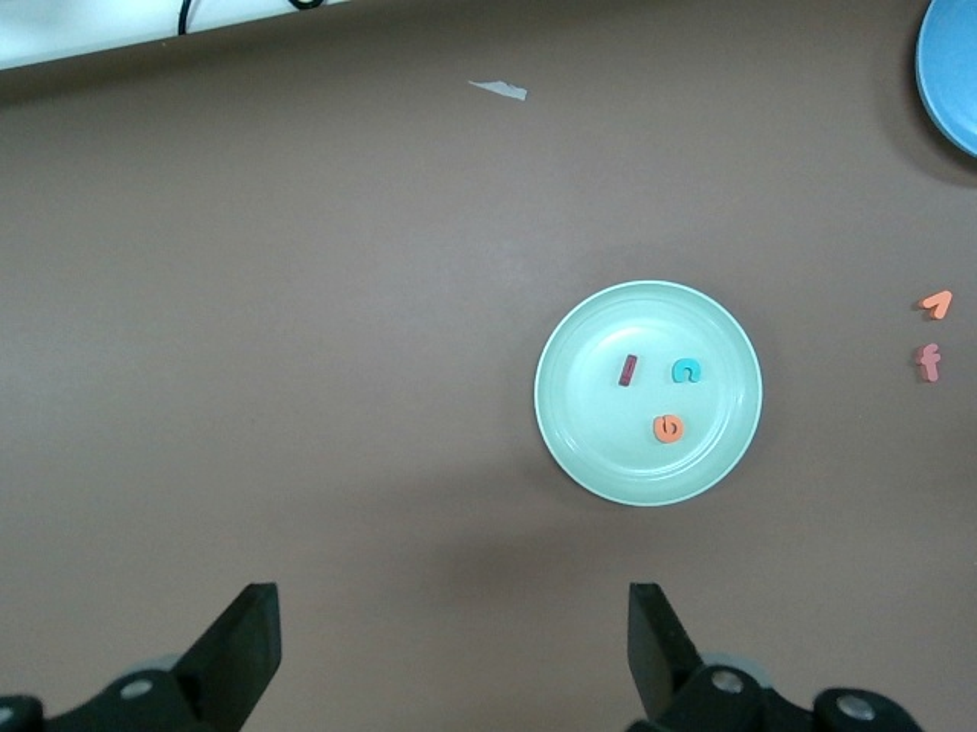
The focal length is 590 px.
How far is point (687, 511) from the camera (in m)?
0.54
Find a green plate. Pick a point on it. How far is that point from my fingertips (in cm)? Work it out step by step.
Where the fingertips would meet: pixel (456, 596), depth ~ 16.4 cm
Green plate: pixel (596, 420), depth ~ 53.1 cm
Ahead = object depth - fingertip depth = 53.1 - 16.4 = 36.7 cm
Right of the fingertips ~ 10.2 cm
Down from the fingertips ~ -2.0 cm
Straight-line distance = sqrt(ahead**2 + right**2 + down**2) = sqrt(36.7**2 + 10.2**2 + (-2.0)**2) = 38.1 cm
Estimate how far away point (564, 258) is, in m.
0.54
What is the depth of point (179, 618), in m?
0.56
